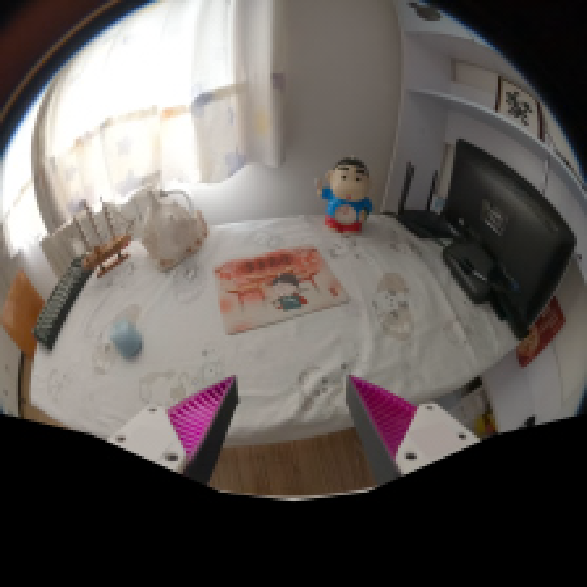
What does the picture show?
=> A gripper with pink-lined fingers faces a cloth-covered table holding a cartoon figure, a black monitor, a keyboard and a few other items beside a curtained window.
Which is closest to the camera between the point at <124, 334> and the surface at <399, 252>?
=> I'd say the point at <124, 334>.
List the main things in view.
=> Cartoon figure, monitor, router, keyboard, model ship, red illustrated mat, blue object, curtain, shelves
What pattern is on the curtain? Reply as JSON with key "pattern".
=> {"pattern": "stars"}
